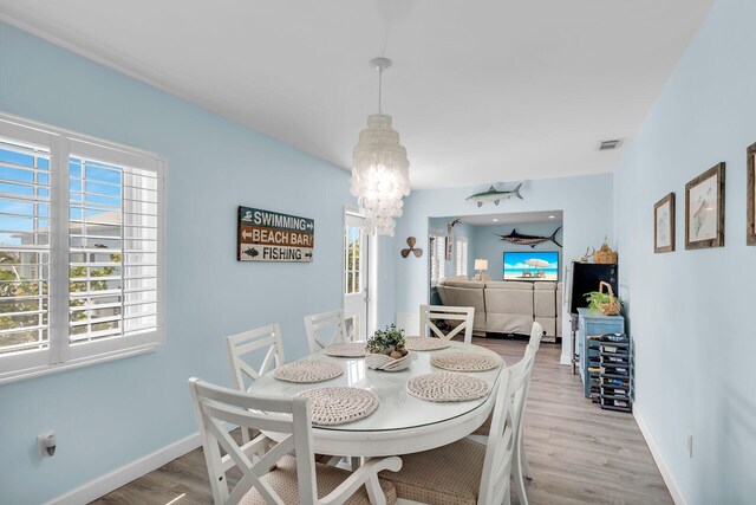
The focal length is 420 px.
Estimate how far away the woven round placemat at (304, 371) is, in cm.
212.7
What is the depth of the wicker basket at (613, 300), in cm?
399.0
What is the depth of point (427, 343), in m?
2.801
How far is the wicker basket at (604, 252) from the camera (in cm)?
450.4
